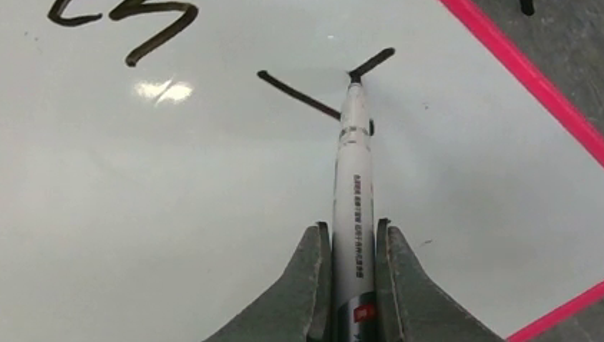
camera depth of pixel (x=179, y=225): 23.5 cm
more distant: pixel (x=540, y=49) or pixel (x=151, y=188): pixel (x=540, y=49)
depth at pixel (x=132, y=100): 20.9 cm
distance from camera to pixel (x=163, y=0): 18.9 cm
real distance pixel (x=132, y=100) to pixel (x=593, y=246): 16.5 cm
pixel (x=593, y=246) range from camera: 20.7 cm
